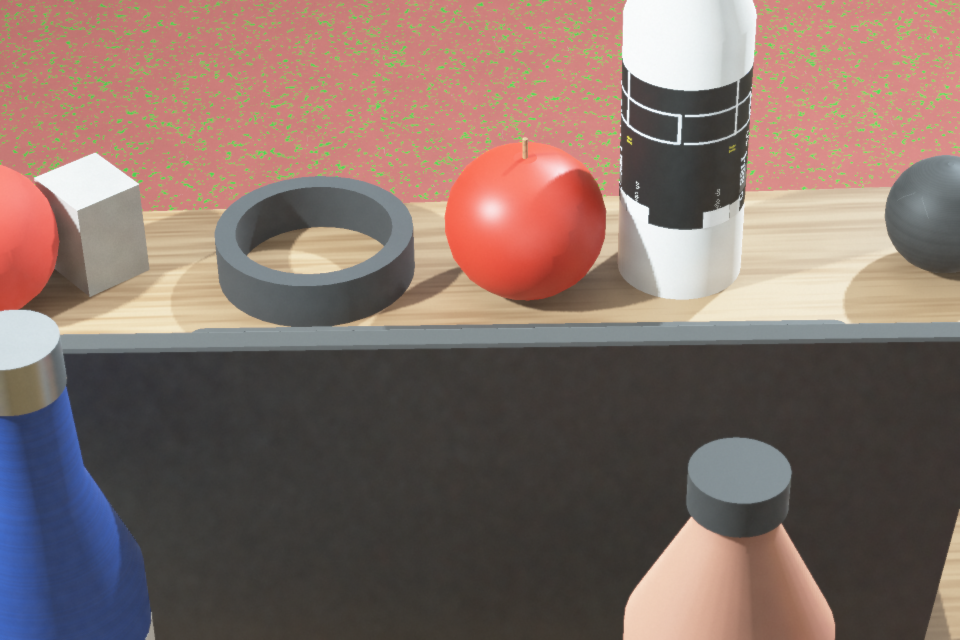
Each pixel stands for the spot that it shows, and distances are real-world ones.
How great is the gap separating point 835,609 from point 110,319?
39.4cm

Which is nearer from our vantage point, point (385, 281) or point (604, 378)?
point (604, 378)

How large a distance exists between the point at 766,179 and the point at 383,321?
1490 mm

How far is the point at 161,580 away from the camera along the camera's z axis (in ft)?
2.70

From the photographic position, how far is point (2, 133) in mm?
2597

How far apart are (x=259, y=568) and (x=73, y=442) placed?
158 millimetres

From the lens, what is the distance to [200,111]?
2630 millimetres

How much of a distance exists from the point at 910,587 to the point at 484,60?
1.94 metres

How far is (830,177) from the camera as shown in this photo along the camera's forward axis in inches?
98.04

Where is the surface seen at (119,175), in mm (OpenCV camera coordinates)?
(-173, -69, 1069)

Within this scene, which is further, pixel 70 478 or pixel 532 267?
pixel 532 267

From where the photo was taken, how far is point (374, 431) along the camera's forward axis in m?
0.75

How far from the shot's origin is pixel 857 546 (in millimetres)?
809

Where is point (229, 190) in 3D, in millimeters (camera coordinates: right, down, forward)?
(-280, -145, 2489)

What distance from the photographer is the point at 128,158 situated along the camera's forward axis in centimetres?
254.7

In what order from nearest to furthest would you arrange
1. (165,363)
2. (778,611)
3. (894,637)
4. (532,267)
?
1. (778,611)
2. (165,363)
3. (894,637)
4. (532,267)

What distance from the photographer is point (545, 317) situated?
1054 millimetres
